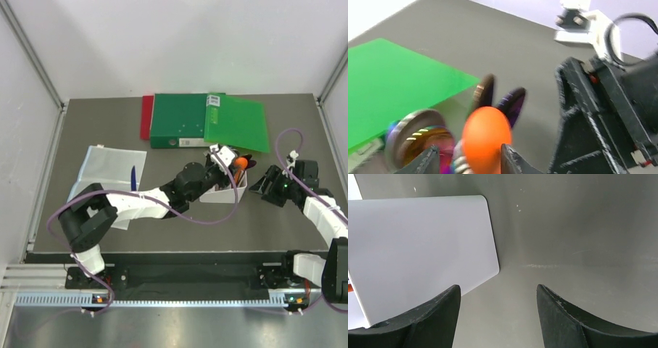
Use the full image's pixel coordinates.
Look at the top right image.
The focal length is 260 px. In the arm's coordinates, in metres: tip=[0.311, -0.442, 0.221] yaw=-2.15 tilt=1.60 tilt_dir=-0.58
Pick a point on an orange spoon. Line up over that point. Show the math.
Orange spoon: pixel (487, 140)
Where the gripper would land: (468, 150)
Gap right in the picture ≈ 0.011 m
Gap up in the picture ≈ 0.002 m
Picture right, in the arm's axes = (cos(yaw), sin(yaw)) = (cos(-2.15), sin(-2.15)) = (-0.547, -0.837)
Picture up, in the arm's axes = (-sin(yaw), cos(yaw)) = (0.837, -0.547)
Move = gap right · picture right + gap up · picture up = 0.011 · (-0.547, -0.837) + 0.002 · (0.837, -0.547) = (-0.004, -0.010) m
New position = tip + move = (0.311, -0.442) + (-0.004, -0.010) = (0.307, -0.452) m
Distance to move = √((-0.004)² + (-0.010)²) = 0.011 m
Lined up to begin with (within 0.02 m)? 0.011 < 0.02, so yes
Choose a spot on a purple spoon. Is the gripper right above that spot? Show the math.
Purple spoon: pixel (513, 101)
Where the gripper would land: (468, 150)
Gap right in the picture ≈ 0.030 m
Gap up in the picture ≈ 0.042 m
Picture right, in the arm's axes = (cos(yaw), sin(yaw)) = (cos(-2.15), sin(-2.15)) = (-0.547, -0.837)
Picture up, in the arm's axes = (-sin(yaw), cos(yaw)) = (0.837, -0.547)
Move = gap right · picture right + gap up · picture up = 0.030 · (-0.547, -0.837) + 0.042 · (0.837, -0.547) = (0.019, -0.048) m
New position = tip + move = (0.311, -0.442) + (0.019, -0.048) = (0.330, -0.490) m
Distance to move = √(0.019² + (-0.048)²) = 0.052 m
Lined up (within 0.02 m)? 0.052 ≥ 0.02, so no
